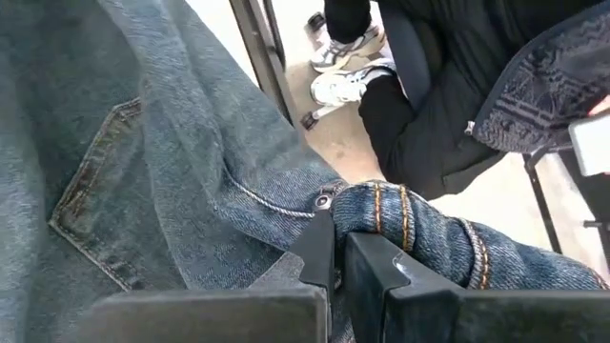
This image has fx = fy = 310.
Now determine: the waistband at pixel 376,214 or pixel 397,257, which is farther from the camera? the waistband at pixel 376,214
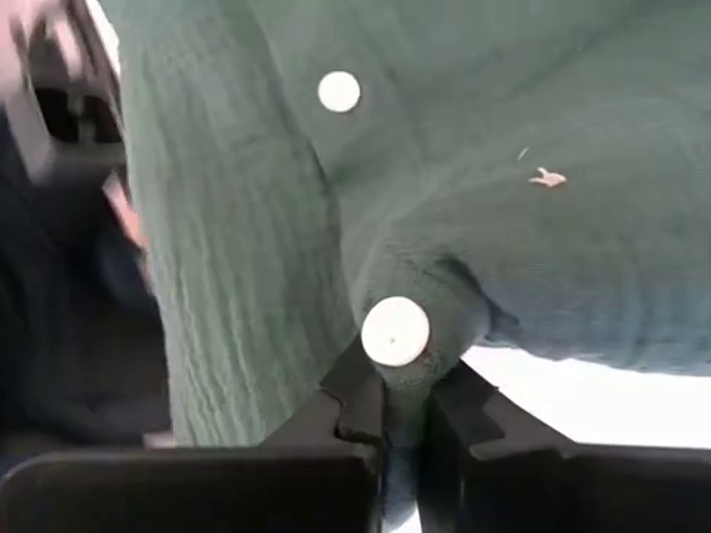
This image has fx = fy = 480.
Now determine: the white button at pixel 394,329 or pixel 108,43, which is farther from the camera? pixel 108,43
